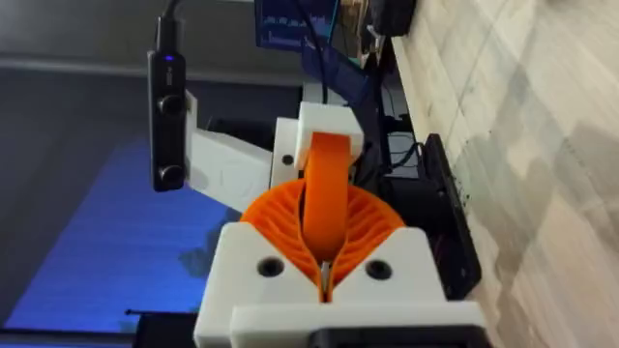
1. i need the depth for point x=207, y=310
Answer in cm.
The camera is 9.6 centimeters from point x=207, y=310.
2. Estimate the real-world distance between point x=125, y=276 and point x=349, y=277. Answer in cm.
I'd say 226.7 centimeters.
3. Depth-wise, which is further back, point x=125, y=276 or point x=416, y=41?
Point x=125, y=276, I'd say.
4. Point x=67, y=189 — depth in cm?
That's 232.3 centimeters.
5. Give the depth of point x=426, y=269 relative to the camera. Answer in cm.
Point x=426, y=269 sits about 11.2 centimeters away.
